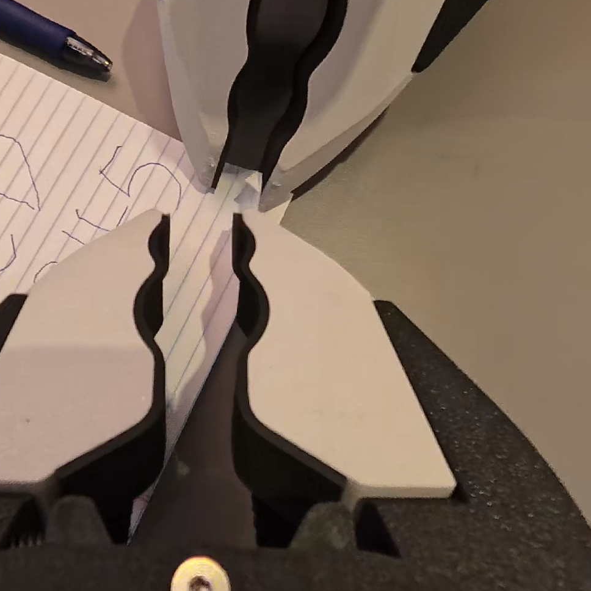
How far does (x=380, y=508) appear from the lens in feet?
0.221

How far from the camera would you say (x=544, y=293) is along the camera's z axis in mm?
175

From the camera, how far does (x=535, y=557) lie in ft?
0.217

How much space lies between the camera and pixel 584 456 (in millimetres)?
169

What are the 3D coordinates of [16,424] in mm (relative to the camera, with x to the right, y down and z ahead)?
(-40, 18, 66)

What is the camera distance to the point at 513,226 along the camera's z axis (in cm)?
17.7

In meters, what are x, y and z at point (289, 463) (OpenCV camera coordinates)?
(-0.002, 0.023, 0.071)

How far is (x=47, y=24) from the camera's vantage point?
0.147m

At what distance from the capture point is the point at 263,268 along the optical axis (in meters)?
0.104

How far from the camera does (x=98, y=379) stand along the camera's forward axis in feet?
0.244

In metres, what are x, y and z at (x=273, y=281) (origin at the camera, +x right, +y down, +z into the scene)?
(-0.006, -0.003, 0.101)

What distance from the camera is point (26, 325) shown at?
8.0cm

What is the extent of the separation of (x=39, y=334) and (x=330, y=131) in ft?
0.300
